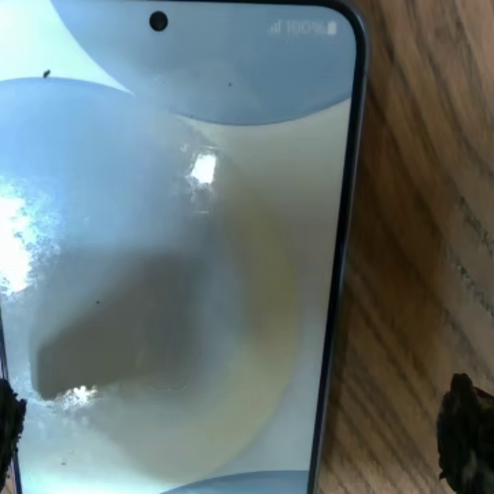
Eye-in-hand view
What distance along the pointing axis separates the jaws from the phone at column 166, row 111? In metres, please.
0.016
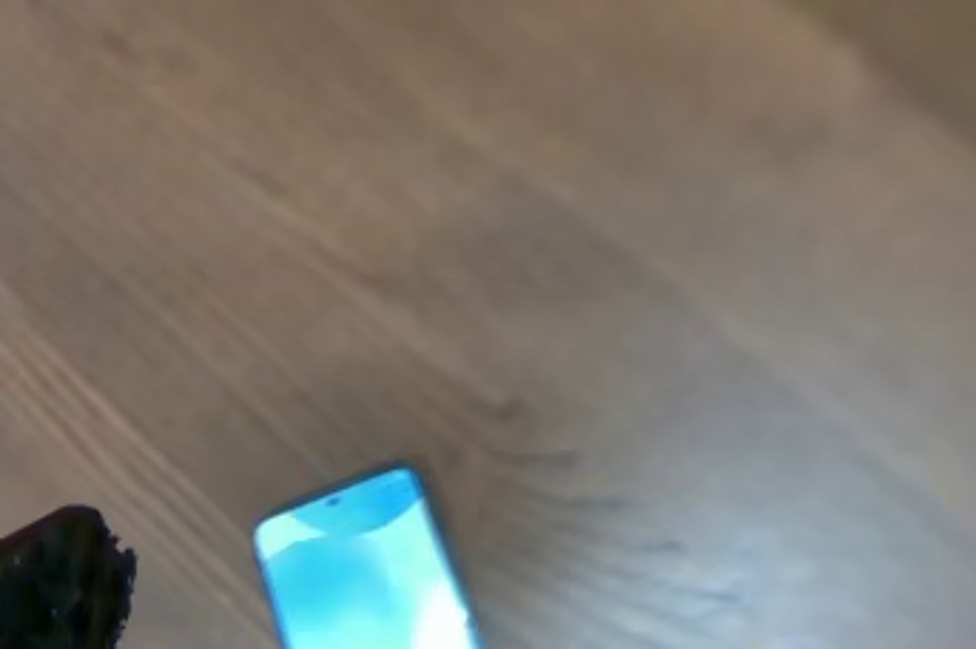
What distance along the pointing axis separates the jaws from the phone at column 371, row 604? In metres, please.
0.209
